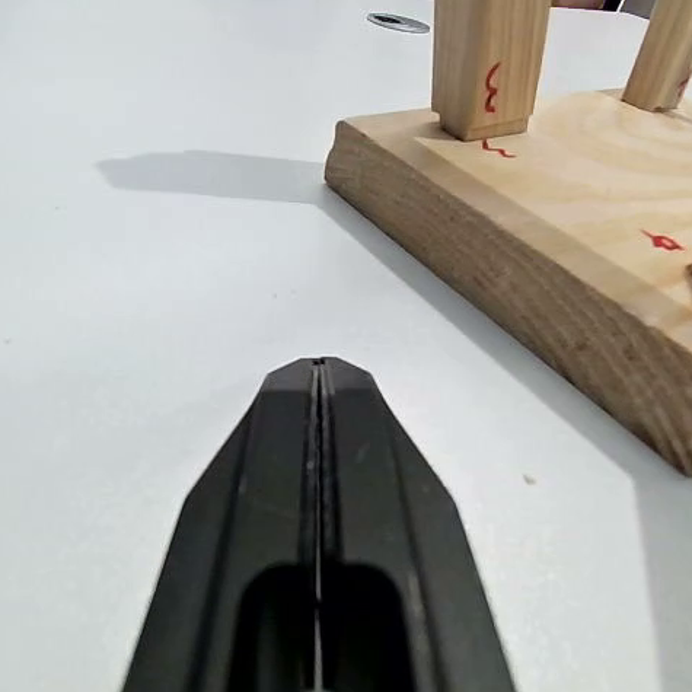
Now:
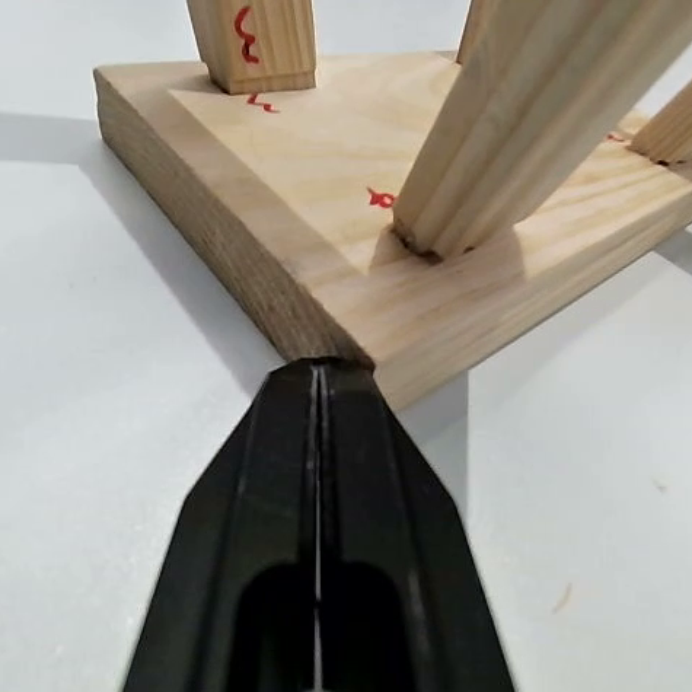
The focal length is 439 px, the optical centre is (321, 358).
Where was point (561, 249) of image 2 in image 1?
out of view
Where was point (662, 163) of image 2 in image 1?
out of view
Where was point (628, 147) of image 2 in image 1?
out of view
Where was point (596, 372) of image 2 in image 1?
out of view
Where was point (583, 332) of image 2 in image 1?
out of view
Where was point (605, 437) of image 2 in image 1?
out of view
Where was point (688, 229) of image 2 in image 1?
out of view
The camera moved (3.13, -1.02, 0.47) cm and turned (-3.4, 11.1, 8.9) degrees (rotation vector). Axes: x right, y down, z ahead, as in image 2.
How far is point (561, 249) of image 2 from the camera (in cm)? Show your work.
Match in image 1: out of view, so can't triangulate
Depth ≈ 12.2 cm
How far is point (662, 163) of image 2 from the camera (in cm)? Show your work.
Match in image 1: out of view, so can't triangulate
Depth ≈ 18.2 cm
